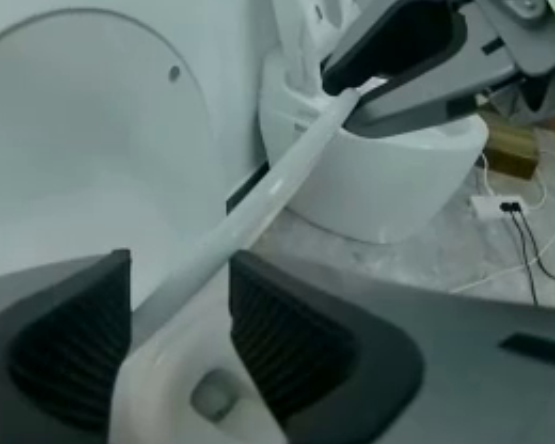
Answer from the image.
Would you say the spot at column 225, row 71 or the spot at column 413, row 54 is farther from the camera? The spot at column 225, row 71.
I need to know which of the spot at column 406, row 150 and the spot at column 154, row 195 is farther from the camera. The spot at column 406, row 150 is farther.
Which lies at the greater depth: the spot at column 451, row 278 or the spot at column 54, row 39? The spot at column 451, row 278 is the farther one.
the depth at the spot at column 122, row 58? Roughly is fine. The camera is 27cm from the spot at column 122, row 58.
How far apart, point to point, are the spot at column 54, row 39 and the spot at column 451, row 278? Roughly is fine. Best guess: 113cm.
What is the direct line distance between the spot at column 225, row 71 and the spot at column 413, row 54? Roughly is fine. About 69cm apart.
